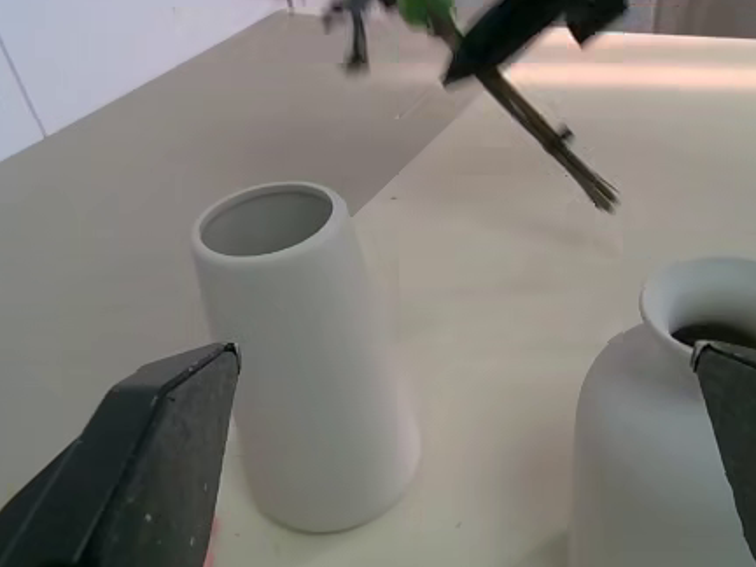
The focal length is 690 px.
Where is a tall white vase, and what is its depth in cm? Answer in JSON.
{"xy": [322, 412], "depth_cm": 26.0}
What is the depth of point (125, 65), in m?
0.759
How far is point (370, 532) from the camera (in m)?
0.296
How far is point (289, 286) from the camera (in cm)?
22.8
